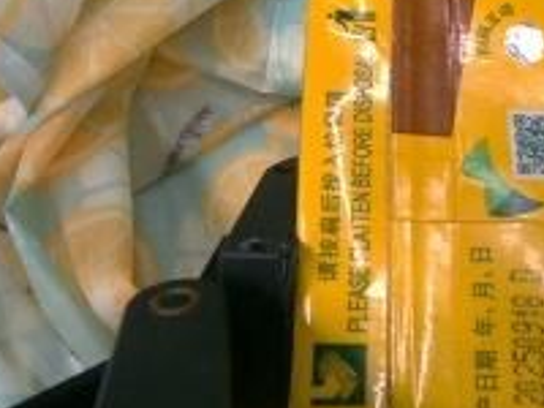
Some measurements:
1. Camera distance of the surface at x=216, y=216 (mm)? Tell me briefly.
Looking through the camera, the surface at x=216, y=216 is about 183 millimeters away.
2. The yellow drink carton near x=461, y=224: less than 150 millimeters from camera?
Yes
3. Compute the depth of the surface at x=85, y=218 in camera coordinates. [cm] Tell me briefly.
The surface at x=85, y=218 sits 14.9 centimeters from the camera.
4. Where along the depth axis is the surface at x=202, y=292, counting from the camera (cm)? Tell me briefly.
The surface at x=202, y=292 appears at a camera distance of 7.4 centimeters.
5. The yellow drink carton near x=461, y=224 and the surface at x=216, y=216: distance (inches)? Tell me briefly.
The distance from the yellow drink carton near x=461, y=224 to the surface at x=216, y=216 is 4.5 inches.
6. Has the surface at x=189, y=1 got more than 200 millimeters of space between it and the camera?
No
